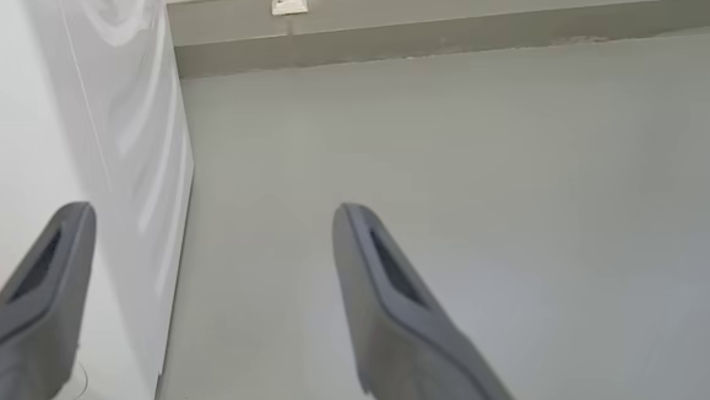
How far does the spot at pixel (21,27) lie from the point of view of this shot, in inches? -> 13.8 inches from the camera.
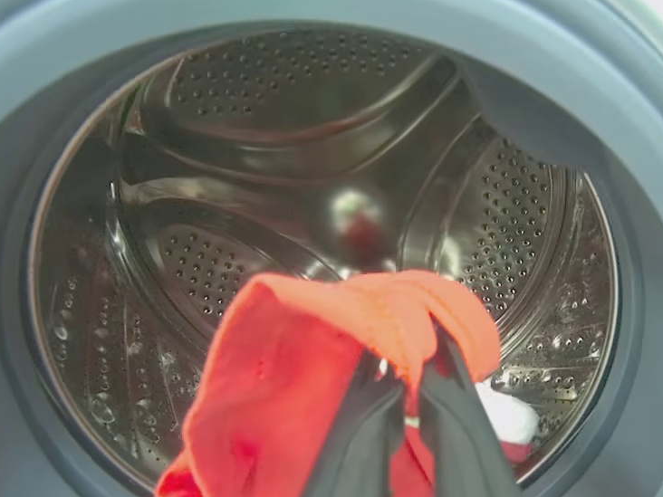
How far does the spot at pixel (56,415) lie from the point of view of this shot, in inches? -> 10.9 inches from the camera.
